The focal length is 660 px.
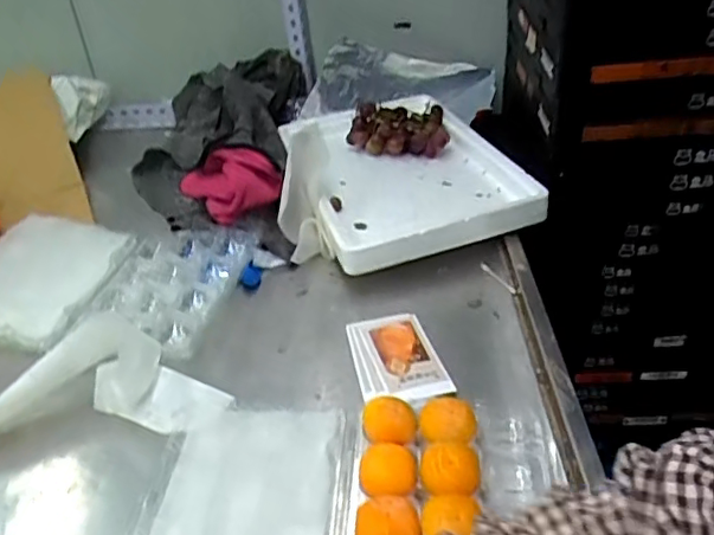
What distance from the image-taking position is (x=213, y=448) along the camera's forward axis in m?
0.630

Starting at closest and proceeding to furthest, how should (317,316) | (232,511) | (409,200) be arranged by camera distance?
1. (232,511)
2. (317,316)
3. (409,200)

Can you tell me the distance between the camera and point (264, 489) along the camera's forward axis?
22.98 inches

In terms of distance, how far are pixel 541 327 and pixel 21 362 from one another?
584 mm

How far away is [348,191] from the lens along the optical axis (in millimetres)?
891

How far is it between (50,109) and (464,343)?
75.1 cm

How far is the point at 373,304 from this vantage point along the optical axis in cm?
79.3

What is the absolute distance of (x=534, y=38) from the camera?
88.2 cm

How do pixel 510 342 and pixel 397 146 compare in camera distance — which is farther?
pixel 397 146

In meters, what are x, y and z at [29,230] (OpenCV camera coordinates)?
(-0.423, -0.048, 0.859)

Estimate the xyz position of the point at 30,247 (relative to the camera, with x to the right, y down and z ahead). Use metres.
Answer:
(-0.410, -0.025, 0.836)

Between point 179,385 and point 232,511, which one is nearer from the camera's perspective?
point 232,511

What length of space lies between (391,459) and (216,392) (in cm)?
20.5

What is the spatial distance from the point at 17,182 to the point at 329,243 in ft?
1.756

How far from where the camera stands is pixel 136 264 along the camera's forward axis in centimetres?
82.9

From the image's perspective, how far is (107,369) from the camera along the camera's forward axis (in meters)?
0.644

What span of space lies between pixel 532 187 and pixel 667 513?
0.559m

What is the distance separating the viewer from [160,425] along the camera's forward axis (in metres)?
0.662

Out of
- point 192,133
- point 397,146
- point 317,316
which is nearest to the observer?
point 317,316

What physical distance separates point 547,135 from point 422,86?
26.6 cm

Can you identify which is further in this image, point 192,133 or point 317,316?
point 192,133

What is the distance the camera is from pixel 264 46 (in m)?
1.099

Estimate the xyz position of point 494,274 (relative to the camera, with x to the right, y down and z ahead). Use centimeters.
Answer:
(16.6, 0.8, 80.4)
